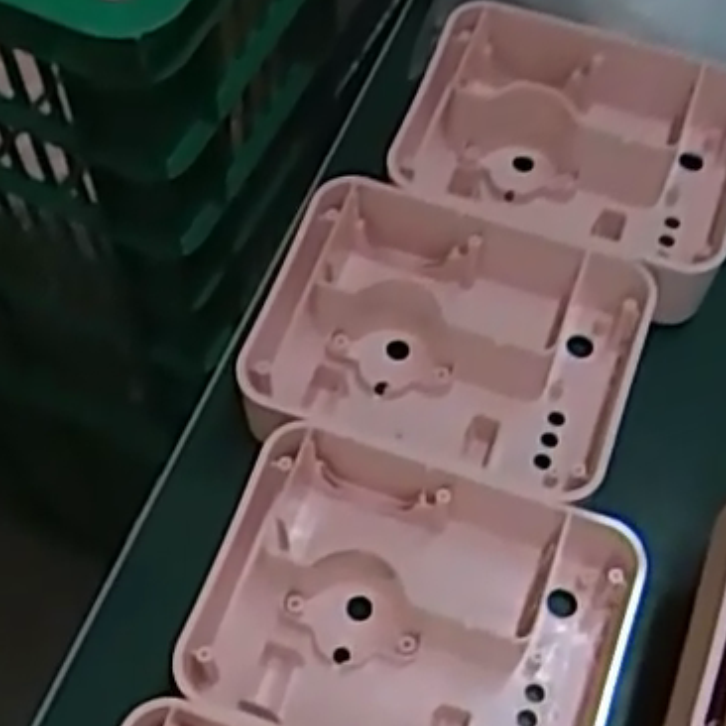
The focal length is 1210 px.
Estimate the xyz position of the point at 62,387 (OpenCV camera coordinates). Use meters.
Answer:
(-0.201, 0.017, 0.807)

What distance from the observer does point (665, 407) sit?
1.676 ft

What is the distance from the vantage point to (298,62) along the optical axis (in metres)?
0.62

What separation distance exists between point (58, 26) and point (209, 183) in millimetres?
157

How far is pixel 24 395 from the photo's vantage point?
2.759ft

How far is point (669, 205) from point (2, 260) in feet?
1.28

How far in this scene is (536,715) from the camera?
1.293 feet

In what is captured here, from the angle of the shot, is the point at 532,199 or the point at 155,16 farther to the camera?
the point at 532,199

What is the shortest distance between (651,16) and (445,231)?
0.431 ft

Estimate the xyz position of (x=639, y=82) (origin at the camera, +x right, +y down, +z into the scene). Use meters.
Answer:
(0.110, -0.112, 0.486)

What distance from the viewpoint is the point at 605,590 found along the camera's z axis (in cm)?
40.2

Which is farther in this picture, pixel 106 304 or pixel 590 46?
pixel 106 304

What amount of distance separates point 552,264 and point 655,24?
0.12 m

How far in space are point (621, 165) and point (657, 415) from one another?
0.11 m

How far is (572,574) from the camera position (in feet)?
1.35

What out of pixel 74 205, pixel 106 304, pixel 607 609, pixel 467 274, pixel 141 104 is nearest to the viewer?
pixel 607 609

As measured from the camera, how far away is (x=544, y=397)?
442mm

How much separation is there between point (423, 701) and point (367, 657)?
0.075 feet

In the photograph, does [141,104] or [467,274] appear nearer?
[467,274]

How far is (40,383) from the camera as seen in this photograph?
0.81 metres

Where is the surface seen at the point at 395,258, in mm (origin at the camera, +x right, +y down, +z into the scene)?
(13, -40, 466)

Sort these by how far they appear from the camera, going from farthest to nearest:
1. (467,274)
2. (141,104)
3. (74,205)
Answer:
(74,205) → (141,104) → (467,274)

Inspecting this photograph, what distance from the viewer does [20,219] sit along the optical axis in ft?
2.12
